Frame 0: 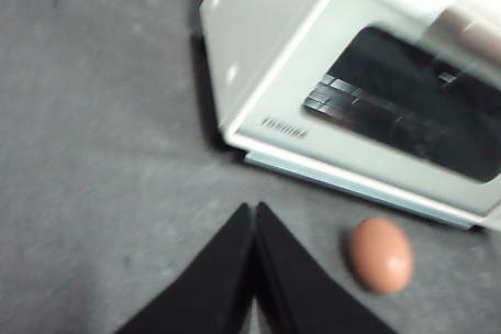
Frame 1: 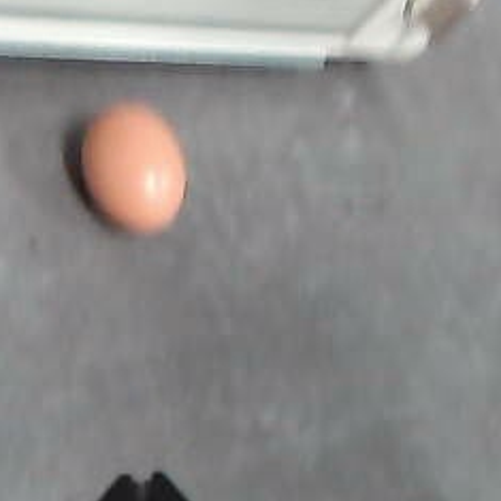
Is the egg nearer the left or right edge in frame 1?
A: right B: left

B

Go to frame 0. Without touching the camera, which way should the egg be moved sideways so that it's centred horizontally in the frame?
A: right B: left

B

